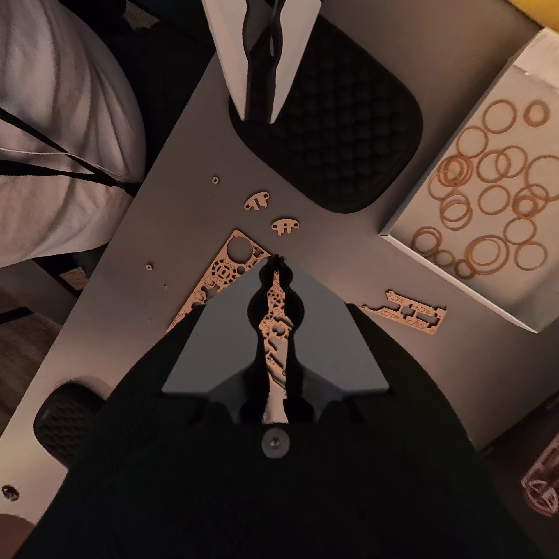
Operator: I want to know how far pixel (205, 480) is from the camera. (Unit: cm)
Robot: Roughly 4.5 cm.
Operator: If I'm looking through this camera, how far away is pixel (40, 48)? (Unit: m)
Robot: Roughly 0.231 m.
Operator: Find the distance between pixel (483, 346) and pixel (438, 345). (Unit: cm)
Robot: Roughly 4.6 cm.
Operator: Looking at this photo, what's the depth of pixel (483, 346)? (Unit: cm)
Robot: Roughly 26.1 cm.
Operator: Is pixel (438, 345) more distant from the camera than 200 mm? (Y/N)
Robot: Y.
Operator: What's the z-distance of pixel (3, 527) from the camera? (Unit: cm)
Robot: Roughly 39.8 cm.
